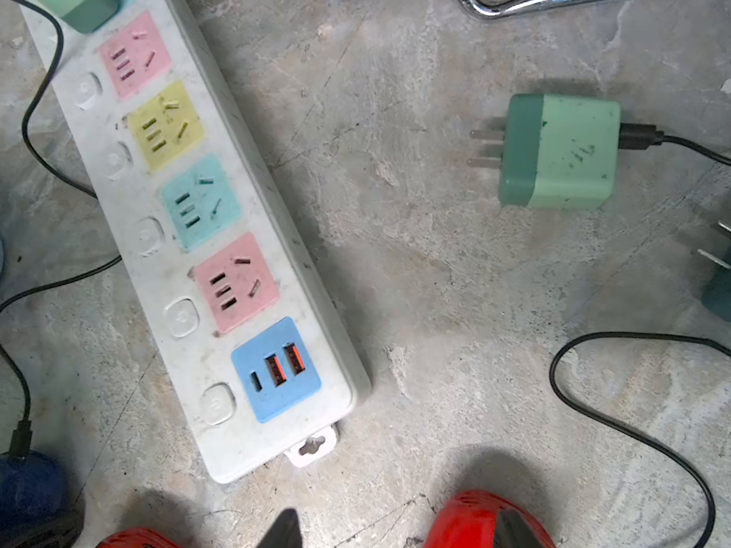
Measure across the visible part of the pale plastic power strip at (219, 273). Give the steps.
True size ≈ 23.4 cm
Edges: (106, 24), (306, 464)
Apparent size = sqrt((306 - 106)^2 + (464 - 24)^2) = 483 px
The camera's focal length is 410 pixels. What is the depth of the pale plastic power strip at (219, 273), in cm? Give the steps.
Depth = focal length * true size / apparent size = 410 * 23.4 / 483 = 19.9 cm
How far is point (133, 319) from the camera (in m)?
0.230
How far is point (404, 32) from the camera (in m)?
0.219
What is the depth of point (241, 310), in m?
0.189
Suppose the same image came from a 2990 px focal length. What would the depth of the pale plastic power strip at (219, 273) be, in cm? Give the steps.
Depth = focal length * true size / apparent size = 2990 * 23.4 / 483 = 144.9 cm
